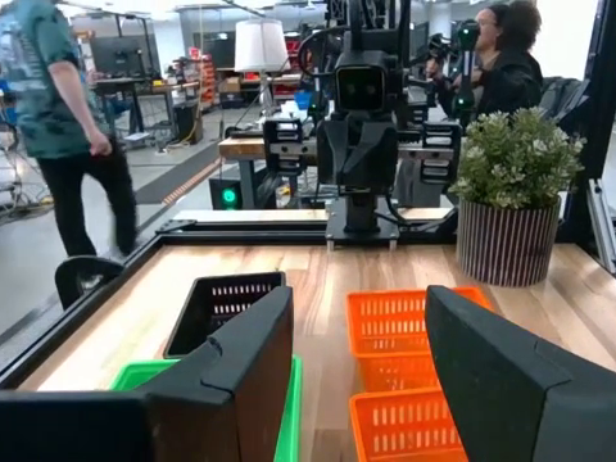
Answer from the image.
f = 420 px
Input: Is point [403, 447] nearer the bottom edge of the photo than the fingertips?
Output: yes
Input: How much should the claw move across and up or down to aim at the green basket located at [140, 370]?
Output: left: 17.9 centimeters, down: 18.6 centimeters
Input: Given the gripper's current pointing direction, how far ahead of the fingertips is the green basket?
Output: approximately 21.1 centimeters
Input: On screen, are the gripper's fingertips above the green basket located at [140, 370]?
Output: yes
